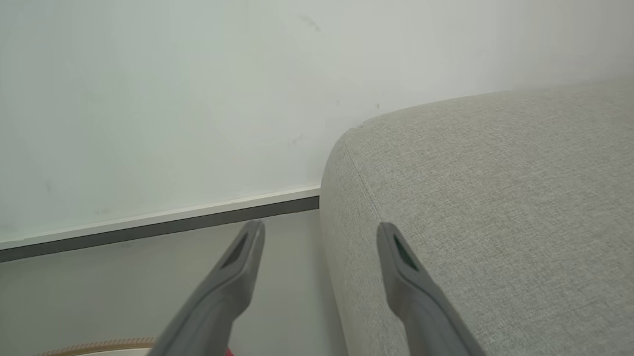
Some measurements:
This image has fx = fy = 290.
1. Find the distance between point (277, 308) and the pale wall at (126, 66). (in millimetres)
Straight line: 519 mm.
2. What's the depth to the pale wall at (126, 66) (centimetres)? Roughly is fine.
Close to 54 cm.
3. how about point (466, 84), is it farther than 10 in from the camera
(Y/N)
Y.
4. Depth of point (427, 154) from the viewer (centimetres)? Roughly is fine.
It's roughly 28 cm from the lens.
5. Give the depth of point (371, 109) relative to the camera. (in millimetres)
About 638 mm.
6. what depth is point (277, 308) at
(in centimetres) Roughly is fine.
Looks like 53 cm.
